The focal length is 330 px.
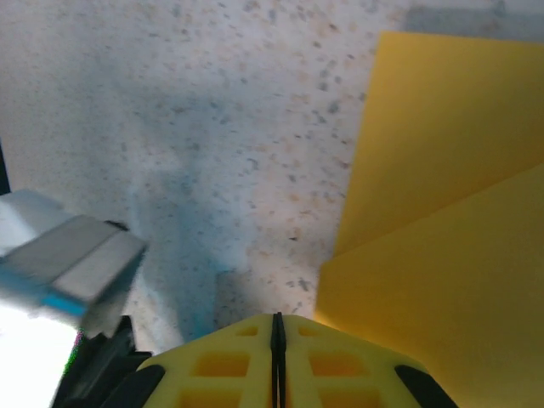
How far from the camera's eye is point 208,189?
5.56 inches

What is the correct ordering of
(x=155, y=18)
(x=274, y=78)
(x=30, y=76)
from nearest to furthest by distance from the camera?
(x=274, y=78)
(x=155, y=18)
(x=30, y=76)

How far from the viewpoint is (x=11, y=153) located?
0.419 metres

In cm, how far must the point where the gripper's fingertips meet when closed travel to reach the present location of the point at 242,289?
4.7

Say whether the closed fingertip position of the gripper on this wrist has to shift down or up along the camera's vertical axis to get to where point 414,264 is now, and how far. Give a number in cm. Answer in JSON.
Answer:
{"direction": "up", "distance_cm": 2.1}

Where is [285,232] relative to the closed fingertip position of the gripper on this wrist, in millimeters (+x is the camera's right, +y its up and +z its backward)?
(3, 26, -22)

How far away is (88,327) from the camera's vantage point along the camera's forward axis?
89mm

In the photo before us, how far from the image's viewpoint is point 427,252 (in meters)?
0.075

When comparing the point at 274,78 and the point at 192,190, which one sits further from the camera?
the point at 192,190

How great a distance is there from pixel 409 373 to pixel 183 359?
43 mm

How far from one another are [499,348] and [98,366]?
0.138 metres

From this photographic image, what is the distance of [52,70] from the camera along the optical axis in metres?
0.251

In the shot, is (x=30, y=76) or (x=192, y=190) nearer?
(x=192, y=190)

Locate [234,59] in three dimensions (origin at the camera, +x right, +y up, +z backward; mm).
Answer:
(-14, 52, -116)

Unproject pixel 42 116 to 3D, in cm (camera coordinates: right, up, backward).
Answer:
(-20.5, 8.1, -29.2)

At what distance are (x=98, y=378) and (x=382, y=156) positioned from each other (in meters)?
0.130

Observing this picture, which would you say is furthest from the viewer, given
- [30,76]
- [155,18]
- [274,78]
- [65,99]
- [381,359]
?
[30,76]

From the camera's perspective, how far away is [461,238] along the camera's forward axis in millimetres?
68

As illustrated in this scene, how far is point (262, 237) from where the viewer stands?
0.124 m

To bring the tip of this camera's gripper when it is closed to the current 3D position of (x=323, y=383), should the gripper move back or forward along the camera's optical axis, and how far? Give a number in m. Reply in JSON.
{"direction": "back", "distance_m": 0.036}

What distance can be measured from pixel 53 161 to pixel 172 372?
304mm

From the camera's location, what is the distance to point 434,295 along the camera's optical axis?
7.4 cm

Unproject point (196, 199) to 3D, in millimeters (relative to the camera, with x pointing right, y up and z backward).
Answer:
(-34, 4, -149)

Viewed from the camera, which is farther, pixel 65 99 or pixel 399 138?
pixel 65 99

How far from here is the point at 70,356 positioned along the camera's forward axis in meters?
0.084

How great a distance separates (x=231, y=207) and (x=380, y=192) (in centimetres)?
6.6
